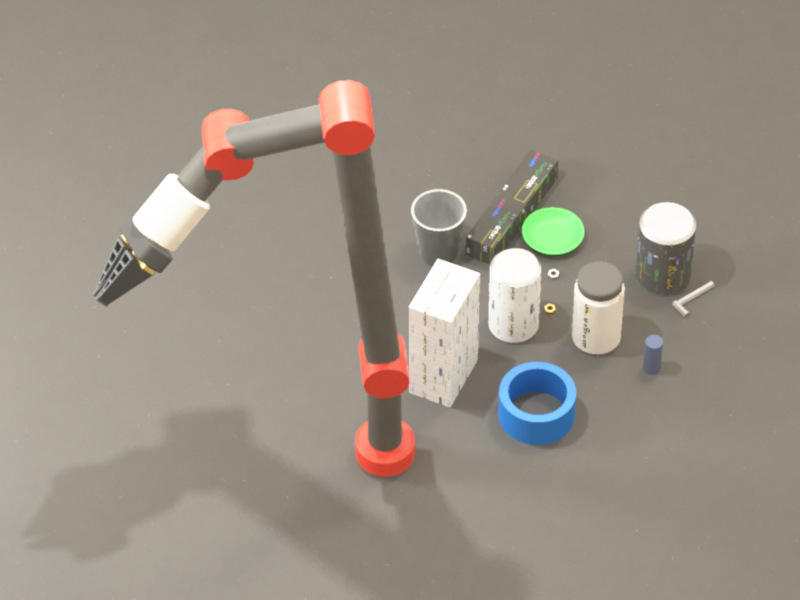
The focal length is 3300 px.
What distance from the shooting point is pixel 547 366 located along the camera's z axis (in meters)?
4.258

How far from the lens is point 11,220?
4485mm

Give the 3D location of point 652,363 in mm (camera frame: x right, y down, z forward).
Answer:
(328, 83, 4291)

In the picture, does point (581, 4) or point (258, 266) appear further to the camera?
point (581, 4)

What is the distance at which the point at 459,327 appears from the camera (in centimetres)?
418.6

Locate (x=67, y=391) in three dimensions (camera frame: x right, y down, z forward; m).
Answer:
(-0.433, 0.119, 4.295)

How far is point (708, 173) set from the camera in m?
4.535

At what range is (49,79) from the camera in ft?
15.269

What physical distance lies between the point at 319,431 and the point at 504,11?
0.801 m

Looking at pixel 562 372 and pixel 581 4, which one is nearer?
pixel 562 372

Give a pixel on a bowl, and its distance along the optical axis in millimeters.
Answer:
(553, 230), 4465 millimeters

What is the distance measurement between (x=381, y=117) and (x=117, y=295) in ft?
2.584

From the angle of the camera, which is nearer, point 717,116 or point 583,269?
point 583,269

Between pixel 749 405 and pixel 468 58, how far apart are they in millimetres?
719

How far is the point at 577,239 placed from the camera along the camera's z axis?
4446 millimetres

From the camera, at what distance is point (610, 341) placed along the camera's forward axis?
4311 mm

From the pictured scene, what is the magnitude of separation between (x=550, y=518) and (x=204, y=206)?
630 mm

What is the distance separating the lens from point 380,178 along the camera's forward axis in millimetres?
4532

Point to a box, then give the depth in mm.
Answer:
[443, 332], 4163 mm
